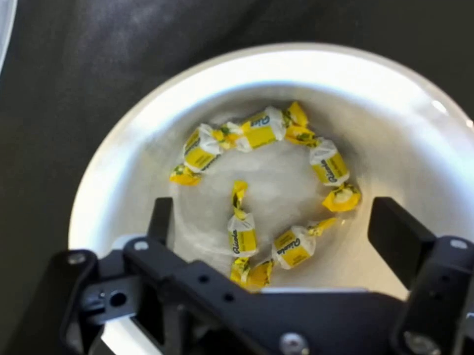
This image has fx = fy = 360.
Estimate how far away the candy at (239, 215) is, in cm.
19.9
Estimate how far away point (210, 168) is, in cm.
19.6
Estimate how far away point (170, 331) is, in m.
0.10
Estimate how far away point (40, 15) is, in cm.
18.0
